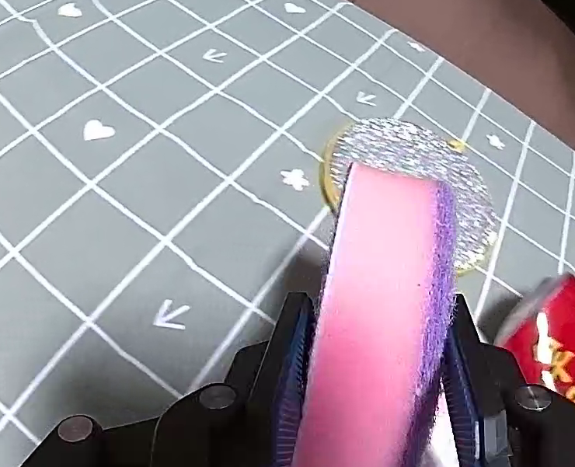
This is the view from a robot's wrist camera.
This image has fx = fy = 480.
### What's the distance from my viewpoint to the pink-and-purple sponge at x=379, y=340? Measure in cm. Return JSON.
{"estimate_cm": 9.8}

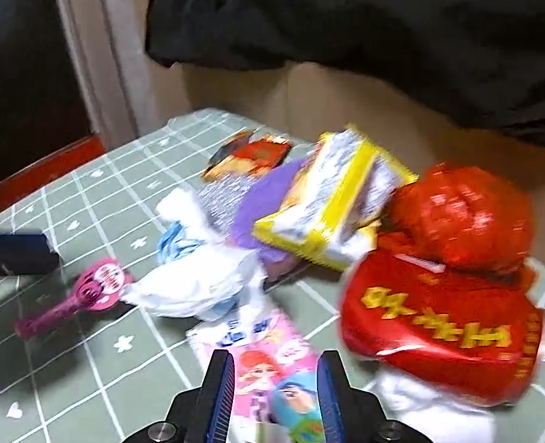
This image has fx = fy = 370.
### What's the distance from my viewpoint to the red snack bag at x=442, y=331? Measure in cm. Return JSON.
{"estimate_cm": 14.4}

